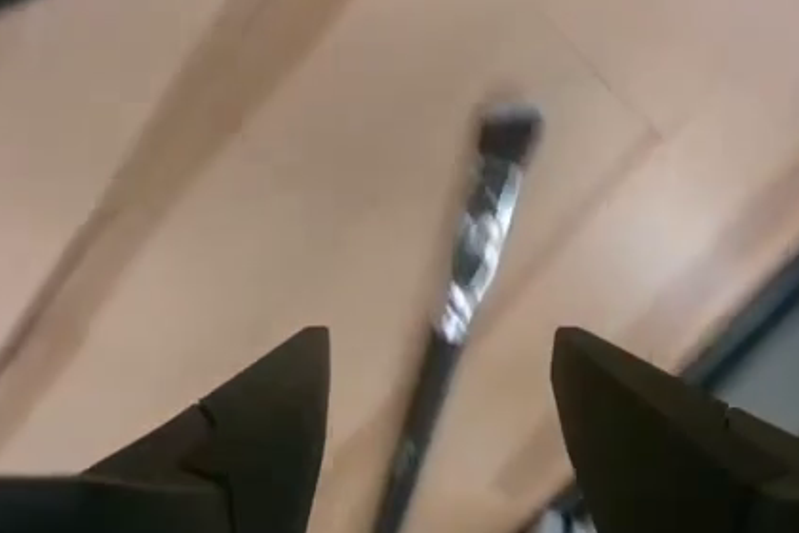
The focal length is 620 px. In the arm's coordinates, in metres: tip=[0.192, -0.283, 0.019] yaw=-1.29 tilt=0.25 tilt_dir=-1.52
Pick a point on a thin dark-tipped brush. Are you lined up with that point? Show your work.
Thin dark-tipped brush: at (465, 261)
Going straight down, the gripper lands at: (411, 274)
Gap right in the picture ≈ 0.012 m
Gap up in the picture ≈ 0.002 m
Picture right, in the arm's axes = (cos(yaw), sin(yaw)) = (cos(-1.29), sin(-1.29)) = (0.277, -0.961)
Picture up, in the arm's axes = (-sin(yaw), cos(yaw)) = (0.961, 0.277)
Move = gap right × picture right + gap up × picture up = 0.012 × (0.277, -0.961) + 0.002 × (0.961, 0.277) = (0.005, -0.011) m
Goal = tip + move = (0.192, -0.283) + (0.005, -0.011) = (0.197, -0.294) m
Length of the move = √(0.005² + (-0.011)²) = 0.012 m
Lined up (within 0.02 m)? 0.012 < 0.02, so yes
